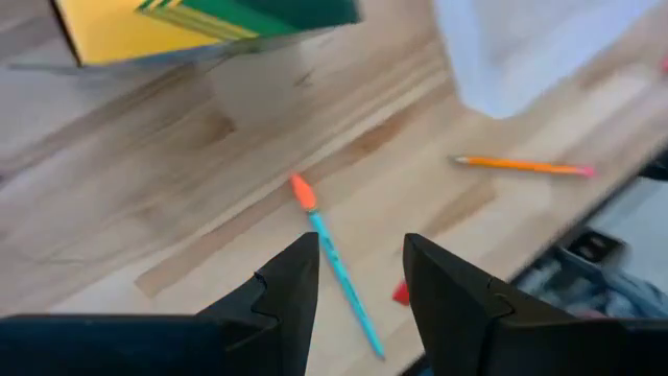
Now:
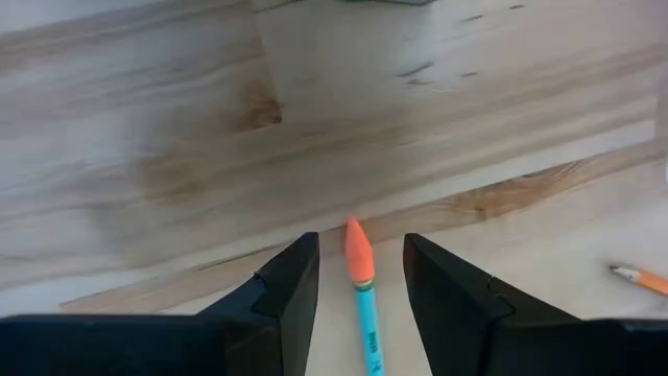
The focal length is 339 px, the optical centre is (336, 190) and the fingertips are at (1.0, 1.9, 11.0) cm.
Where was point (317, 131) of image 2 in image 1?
[260, 127]
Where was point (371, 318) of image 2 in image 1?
[323, 229]
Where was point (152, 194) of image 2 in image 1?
[172, 195]
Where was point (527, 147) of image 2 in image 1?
[381, 104]
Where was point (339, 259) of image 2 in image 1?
[293, 201]
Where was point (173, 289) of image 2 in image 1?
[199, 250]
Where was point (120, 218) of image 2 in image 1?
[156, 215]
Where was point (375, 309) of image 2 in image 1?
[324, 225]
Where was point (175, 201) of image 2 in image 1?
[186, 195]
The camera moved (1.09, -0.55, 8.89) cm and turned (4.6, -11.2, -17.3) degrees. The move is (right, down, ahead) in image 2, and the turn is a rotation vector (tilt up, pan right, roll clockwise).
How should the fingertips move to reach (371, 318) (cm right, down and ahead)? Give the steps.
Same point in image 1: (323, 229)
Lens distortion: small
With the camera's turn undone = (323, 229) rotated by (-4.6, 11.2, 17.3) degrees = (373, 261)
Disparity in y = 261 - 318 = -57 px
Pixels from centre = 261 - 190 = 71 px
Depth = (focal length * move down - pixels from centre * move ahead) / disparity = (339 * (-0.55) - 71 * 8.89) / (-57) = (-186.45 - 631.19) / (-57) = -817.64 / (-57) = 14.3 cm
Right of the camera = (x - centre x) * depth / focal length = (371 - 336) * 14.3 / 339 = 1.5 cm
Down from the camera = (y - centre y) * depth / focal length = (318 - 190) * 14.3 / 339 = 5.4 cm
From the fingertips = (right, down, depth) - fingertips = (1.5, 5.4, 14.3) - (1.0, 1.9, 11.0) = (0.5, 3.5, 3.3) cm
Between the fingers? no
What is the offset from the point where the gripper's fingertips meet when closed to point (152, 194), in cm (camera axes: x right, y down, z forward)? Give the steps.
Same point in image 1: (172, 195)
Lens distortion: small
With the camera's turn undone = (172, 195) rotated by (-4.6, 11.2, 17.3) degrees = (248, 185)
Disparity in x = 248 - 152 = 96 px
Pixels from centre = 248 - 336 = -88 px
Depth = (focal length * move right - pixels from centre * move ahead) / disparity = (339 * 1.09 - (-88) * 8.89) / 96 = (369.51 - (-782.32)) / 96 = 1151.83 / 96 = 12.0 cm
Right of the camera = (x - centre x) * depth / focal length = (152 - 336) * 12.0 / 339 = -6.5 cm
Down from the camera = (y - centre y) * depth / focal length = (194 - 190) * 12.0 / 339 = 0.1 cm
From the fingertips = (right, down, depth) - fingertips = (-6.5, 0.1, 12.0) - (1.0, 1.9, 11.0) = (-7.5, -1.8, 1.0) cm
Between the fingers? no
